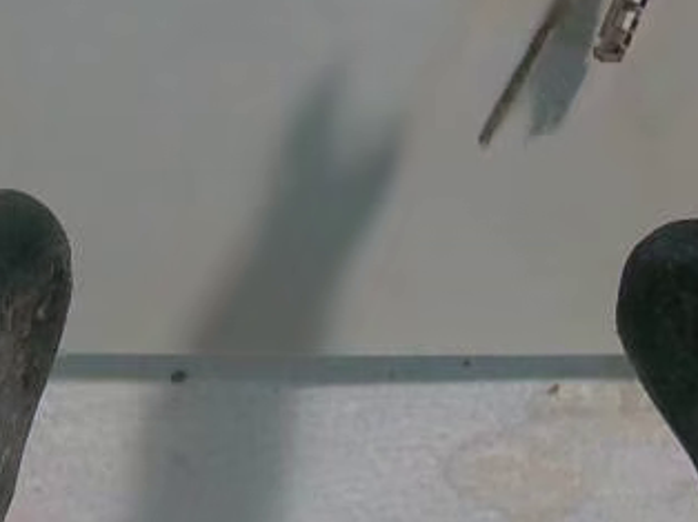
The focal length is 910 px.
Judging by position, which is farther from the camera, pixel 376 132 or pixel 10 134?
pixel 376 132

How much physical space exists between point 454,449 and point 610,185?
3.82 inches

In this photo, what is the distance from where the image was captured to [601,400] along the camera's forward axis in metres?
0.305

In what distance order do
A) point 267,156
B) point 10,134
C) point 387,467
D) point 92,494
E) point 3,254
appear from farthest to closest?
point 387,467 → point 92,494 → point 267,156 → point 10,134 → point 3,254

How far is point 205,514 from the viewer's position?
272mm

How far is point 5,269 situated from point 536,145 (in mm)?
180

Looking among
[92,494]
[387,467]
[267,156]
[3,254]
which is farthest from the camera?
[387,467]

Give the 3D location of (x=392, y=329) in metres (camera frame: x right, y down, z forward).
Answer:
(0.012, 0.019, 0.258)

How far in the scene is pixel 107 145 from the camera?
0.201 meters

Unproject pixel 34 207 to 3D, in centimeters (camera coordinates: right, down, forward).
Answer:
(-3.4, -0.6, 9.6)

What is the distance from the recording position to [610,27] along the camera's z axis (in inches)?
8.88

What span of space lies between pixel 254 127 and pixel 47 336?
12.2 centimetres

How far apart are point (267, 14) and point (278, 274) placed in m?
0.069

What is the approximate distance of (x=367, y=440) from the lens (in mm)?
279

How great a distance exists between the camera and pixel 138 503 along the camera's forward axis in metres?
0.261

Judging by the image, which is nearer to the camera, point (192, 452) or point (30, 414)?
point (30, 414)

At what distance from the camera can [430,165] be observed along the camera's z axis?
0.763ft

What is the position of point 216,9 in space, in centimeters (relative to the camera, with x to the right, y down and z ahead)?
(-2.9, -5.5, 19.4)

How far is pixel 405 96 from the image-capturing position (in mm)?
220

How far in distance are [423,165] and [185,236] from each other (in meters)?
0.063

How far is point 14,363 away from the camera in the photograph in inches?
3.33

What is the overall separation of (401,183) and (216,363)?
2.71 inches

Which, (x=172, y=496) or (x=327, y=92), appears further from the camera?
(x=172, y=496)
